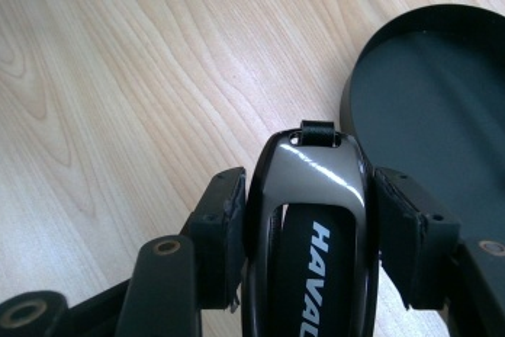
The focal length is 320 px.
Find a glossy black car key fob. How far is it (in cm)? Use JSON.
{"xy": [309, 218], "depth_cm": 8.4}
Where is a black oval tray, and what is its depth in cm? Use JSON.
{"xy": [476, 124], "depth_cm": 23.5}
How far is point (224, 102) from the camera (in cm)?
22.8
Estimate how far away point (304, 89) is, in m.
0.233
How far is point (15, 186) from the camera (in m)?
0.208
